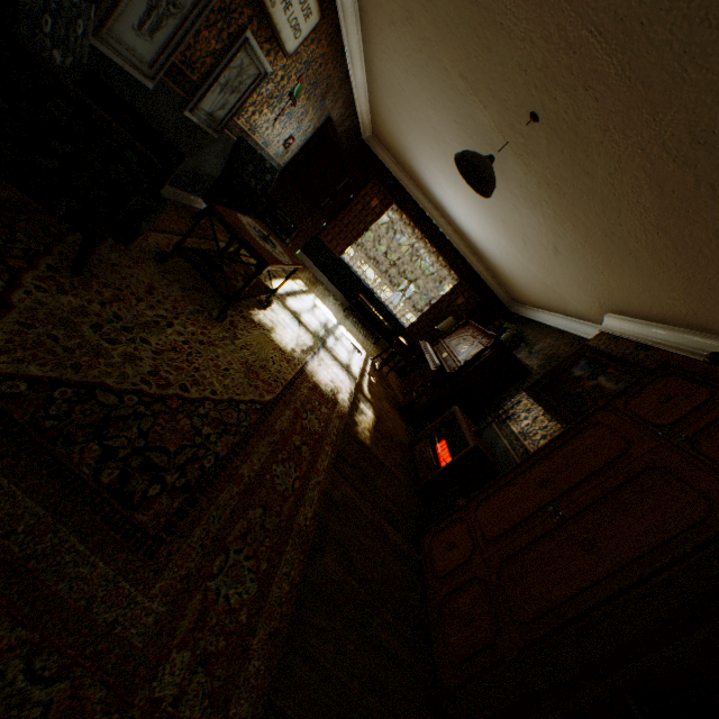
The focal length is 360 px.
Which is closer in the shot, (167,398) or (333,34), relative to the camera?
(167,398)

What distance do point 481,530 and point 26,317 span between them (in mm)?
3164

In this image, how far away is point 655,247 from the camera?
9.92 ft

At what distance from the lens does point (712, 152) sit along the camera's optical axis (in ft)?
6.62

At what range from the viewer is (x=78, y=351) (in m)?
1.83

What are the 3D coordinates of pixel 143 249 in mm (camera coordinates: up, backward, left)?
(941, -3088, 1858)

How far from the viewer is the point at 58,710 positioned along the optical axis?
38.3 inches

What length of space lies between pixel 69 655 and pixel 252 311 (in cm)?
332

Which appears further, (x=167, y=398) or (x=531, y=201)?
(x=531, y=201)

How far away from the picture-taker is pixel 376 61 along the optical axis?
4.94 m

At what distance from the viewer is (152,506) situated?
156 centimetres

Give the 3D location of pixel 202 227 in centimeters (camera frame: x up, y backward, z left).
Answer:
(175, -477, 208)

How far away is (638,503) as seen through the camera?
209cm

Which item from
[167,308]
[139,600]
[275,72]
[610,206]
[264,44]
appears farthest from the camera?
[275,72]

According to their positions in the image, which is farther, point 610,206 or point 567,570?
point 610,206

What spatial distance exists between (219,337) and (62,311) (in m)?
1.20

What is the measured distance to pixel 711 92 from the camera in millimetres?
1799

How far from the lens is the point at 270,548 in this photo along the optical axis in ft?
6.24

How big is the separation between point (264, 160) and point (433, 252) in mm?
5090

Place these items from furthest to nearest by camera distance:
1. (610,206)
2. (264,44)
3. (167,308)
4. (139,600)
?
(264,44) > (610,206) > (167,308) > (139,600)

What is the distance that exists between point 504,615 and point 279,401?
7.09 feet

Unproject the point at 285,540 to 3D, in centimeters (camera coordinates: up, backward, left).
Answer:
(-103, -203, 42)

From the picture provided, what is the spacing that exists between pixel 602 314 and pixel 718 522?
3.89 m
